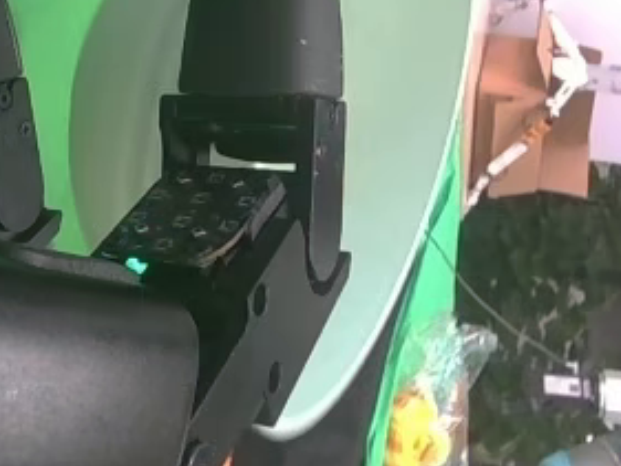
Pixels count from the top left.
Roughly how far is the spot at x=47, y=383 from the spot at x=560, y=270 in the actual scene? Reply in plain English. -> approx 534.1cm
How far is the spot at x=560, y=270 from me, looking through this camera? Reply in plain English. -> The camera is 522.4cm from the spot at x=560, y=270.
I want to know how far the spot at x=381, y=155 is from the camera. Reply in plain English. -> Approximately 38.3cm.
